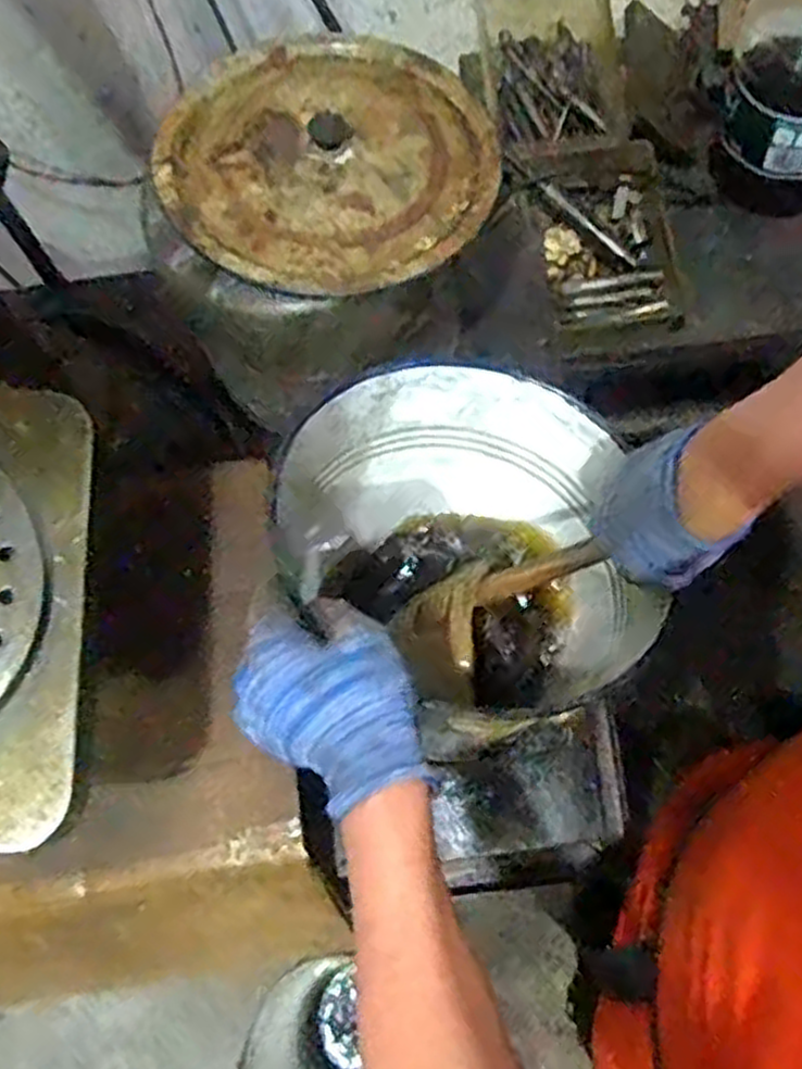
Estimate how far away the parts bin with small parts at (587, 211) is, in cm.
104.7
